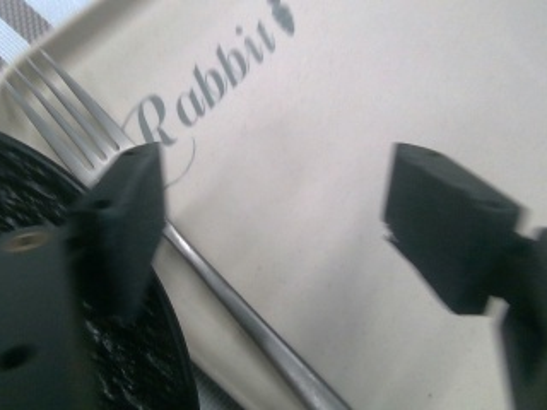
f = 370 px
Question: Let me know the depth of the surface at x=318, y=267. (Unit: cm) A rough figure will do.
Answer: 14 centimeters

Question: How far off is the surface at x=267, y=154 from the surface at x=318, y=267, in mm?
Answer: 48 millimeters

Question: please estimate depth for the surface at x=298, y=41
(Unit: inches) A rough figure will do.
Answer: 6 inches

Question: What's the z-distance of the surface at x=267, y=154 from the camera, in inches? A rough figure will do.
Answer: 6 inches

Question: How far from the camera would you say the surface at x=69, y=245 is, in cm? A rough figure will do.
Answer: 7 centimeters

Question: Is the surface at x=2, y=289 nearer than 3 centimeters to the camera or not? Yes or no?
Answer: No

